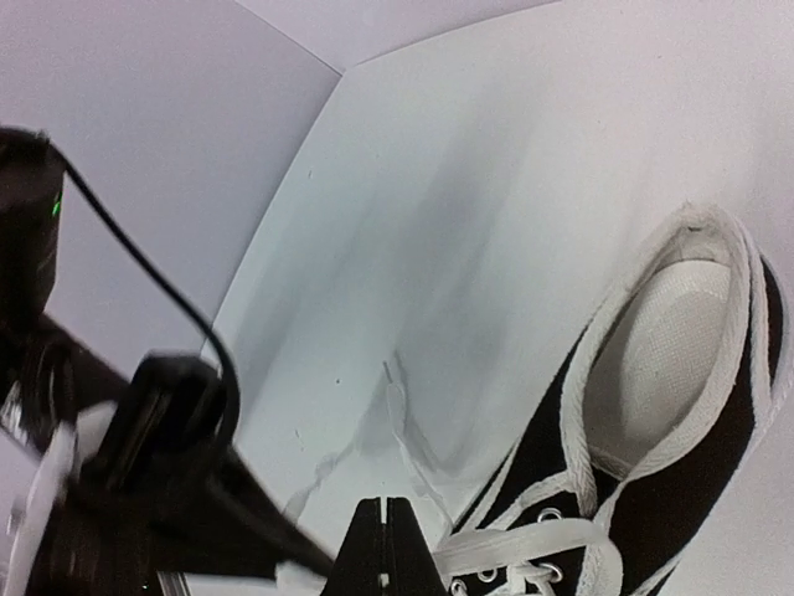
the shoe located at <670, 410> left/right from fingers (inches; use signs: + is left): -4
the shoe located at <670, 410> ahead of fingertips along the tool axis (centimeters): 3
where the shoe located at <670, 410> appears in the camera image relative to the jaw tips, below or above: above
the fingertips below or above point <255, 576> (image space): above
